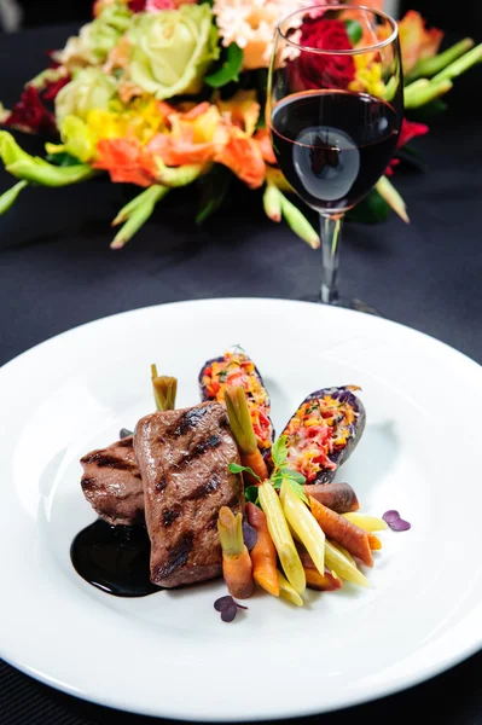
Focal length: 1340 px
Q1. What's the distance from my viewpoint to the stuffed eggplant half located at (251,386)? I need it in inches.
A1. It's 30.7 inches away.

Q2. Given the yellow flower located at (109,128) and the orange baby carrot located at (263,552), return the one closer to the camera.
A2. The orange baby carrot, it seems.

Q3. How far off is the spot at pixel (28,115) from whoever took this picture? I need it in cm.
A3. Roughly 106.6 centimetres from the viewpoint.

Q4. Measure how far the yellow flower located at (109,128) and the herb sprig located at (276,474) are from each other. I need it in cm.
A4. Around 37.2 centimetres.

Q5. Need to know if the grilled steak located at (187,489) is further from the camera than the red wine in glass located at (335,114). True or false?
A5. false

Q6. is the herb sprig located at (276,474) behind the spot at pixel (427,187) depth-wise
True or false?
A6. false

